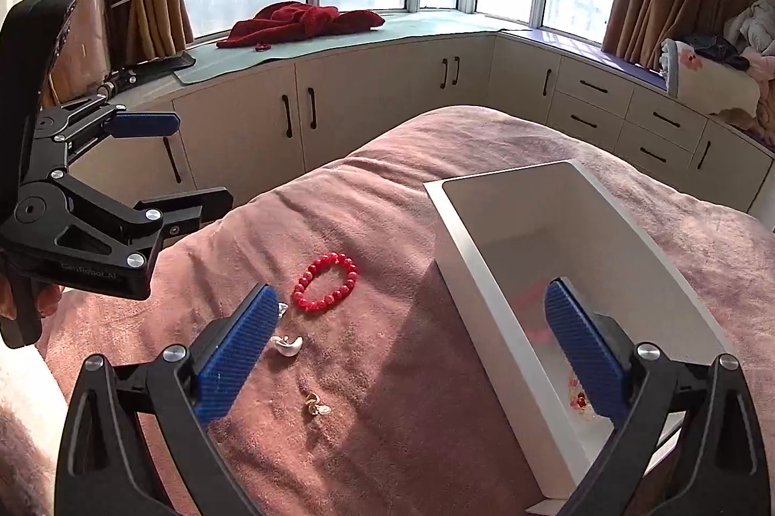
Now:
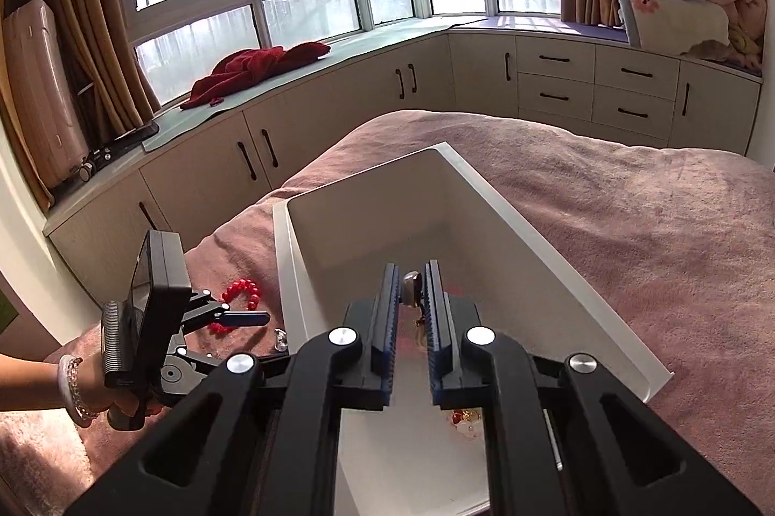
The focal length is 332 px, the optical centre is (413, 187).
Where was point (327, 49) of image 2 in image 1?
[382, 21]
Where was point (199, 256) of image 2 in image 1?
[265, 215]
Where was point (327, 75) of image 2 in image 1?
[382, 48]
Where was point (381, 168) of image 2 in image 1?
[525, 170]
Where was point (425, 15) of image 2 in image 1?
[468, 11]
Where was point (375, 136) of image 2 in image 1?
[460, 127]
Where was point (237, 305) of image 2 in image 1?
[329, 281]
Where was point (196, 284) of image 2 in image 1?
[268, 249]
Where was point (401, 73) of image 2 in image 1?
[447, 63]
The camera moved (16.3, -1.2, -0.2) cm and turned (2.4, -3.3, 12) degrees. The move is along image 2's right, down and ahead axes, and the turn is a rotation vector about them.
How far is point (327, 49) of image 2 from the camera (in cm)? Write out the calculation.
In image 1: (382, 21)
Lens distortion: too large to triangulate
Depth ≈ 121.1 cm
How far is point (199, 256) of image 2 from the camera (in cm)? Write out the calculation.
In image 1: (265, 215)
Lens distortion: too large to triangulate
Depth ≈ 41.1 cm
